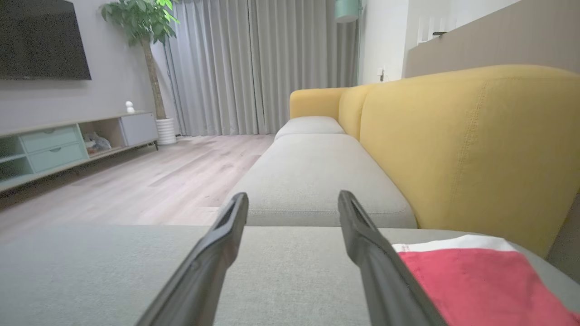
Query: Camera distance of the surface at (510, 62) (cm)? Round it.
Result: 68 cm.
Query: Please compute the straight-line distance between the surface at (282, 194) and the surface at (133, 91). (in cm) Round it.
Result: 315 cm.
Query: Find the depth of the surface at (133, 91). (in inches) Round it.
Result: 110 in.
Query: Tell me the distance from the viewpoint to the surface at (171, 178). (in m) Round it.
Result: 1.84 m.
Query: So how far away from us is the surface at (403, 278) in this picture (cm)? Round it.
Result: 6 cm.
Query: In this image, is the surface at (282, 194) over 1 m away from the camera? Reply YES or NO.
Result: NO.
